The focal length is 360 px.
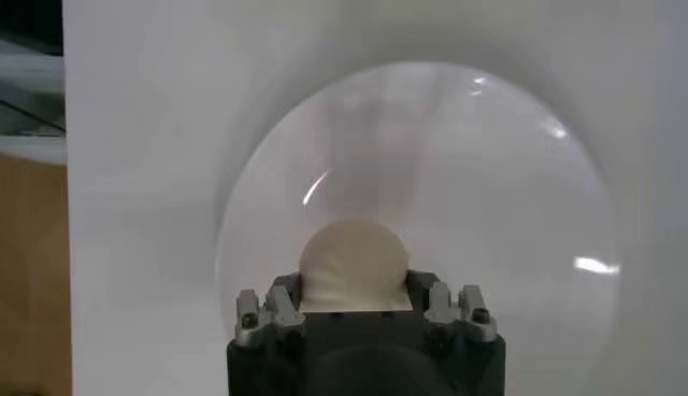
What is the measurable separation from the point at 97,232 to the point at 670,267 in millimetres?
490

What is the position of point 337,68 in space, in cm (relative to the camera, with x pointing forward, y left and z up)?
(28.9, 0.8, 11.1)

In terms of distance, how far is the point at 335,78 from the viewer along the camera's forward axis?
0.949ft

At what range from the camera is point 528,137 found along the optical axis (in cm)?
28.4

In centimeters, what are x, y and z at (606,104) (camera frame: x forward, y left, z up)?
(30.5, -22.7, 8.6)

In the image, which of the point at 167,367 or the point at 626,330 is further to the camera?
the point at 626,330

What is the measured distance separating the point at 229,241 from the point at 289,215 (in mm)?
49

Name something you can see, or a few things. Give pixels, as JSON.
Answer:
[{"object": "baozi", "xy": [354, 265]}]

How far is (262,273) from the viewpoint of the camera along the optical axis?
276mm

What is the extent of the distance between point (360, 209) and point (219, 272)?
0.388 ft

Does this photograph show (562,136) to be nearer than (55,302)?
Yes

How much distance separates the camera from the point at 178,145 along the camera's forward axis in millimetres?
282

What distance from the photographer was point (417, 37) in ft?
0.96

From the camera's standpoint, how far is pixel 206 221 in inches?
11.21

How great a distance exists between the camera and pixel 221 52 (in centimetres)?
28.2

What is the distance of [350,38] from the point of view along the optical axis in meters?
0.29

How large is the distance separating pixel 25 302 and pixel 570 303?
1304mm

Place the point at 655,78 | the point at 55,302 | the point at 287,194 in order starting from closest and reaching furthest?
the point at 287,194 → the point at 655,78 → the point at 55,302
